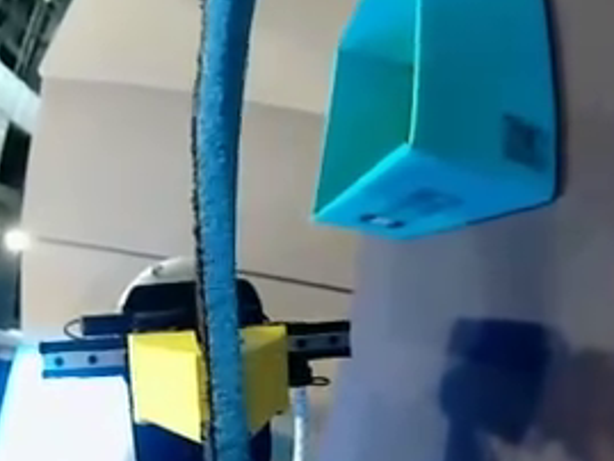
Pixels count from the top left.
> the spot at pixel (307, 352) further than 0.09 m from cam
yep
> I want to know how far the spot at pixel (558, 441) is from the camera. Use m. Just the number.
0.297
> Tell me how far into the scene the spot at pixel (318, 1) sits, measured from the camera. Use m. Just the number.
2.021
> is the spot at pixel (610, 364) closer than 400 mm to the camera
yep
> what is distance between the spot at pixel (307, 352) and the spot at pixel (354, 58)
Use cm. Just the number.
64.4
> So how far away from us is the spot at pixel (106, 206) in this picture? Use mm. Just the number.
1796
